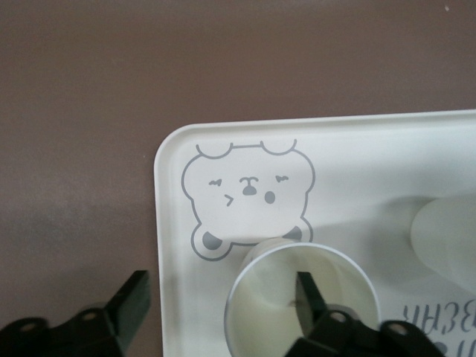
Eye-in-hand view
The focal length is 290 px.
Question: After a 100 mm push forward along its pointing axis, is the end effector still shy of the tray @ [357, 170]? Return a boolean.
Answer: false

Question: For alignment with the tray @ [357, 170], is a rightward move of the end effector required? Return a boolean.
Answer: true

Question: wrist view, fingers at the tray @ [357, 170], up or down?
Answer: up

